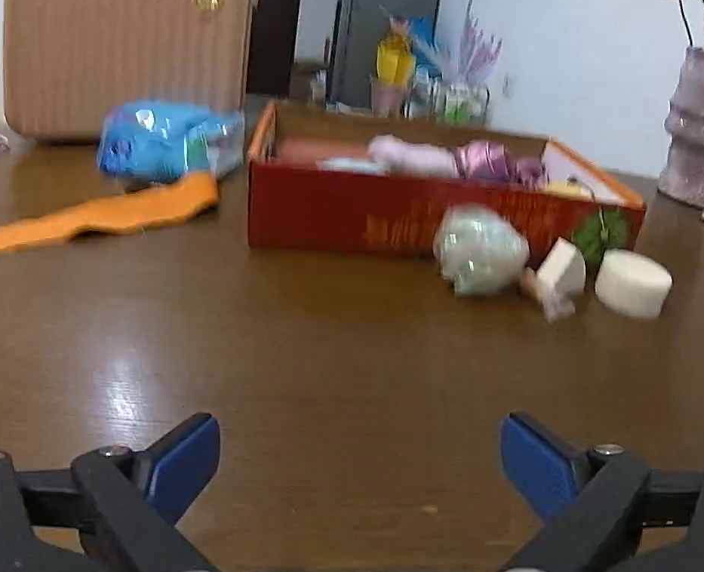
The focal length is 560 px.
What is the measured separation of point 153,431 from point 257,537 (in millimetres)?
76

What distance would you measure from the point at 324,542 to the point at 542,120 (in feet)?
5.798

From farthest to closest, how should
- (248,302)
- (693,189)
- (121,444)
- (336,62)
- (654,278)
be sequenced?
(336,62), (693,189), (654,278), (248,302), (121,444)

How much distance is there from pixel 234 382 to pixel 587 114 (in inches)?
58.39

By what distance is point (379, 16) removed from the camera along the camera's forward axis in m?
2.918

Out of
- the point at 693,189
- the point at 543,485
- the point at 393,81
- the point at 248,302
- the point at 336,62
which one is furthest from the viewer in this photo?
the point at 336,62

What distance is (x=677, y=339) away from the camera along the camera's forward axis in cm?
37.7

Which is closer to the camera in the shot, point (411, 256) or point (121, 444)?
point (121, 444)

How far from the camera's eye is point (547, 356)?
0.340m

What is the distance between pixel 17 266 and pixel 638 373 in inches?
17.16

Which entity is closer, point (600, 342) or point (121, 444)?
point (121, 444)

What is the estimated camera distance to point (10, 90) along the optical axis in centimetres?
55.8

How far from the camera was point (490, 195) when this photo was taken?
1.351 feet

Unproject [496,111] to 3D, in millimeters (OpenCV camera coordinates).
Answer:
(563, -685, 2090)

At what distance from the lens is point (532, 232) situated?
430 millimetres

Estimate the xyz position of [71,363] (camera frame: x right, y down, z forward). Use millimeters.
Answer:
(-152, 42, 278)

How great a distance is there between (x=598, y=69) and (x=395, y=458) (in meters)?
1.479

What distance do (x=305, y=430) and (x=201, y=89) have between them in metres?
0.475

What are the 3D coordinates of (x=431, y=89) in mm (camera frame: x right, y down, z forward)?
(315, -786, 2147)

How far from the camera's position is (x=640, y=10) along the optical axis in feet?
3.823

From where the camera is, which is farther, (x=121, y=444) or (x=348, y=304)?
(x=348, y=304)

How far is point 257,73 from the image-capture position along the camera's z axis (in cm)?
458.6

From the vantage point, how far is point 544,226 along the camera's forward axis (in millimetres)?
427
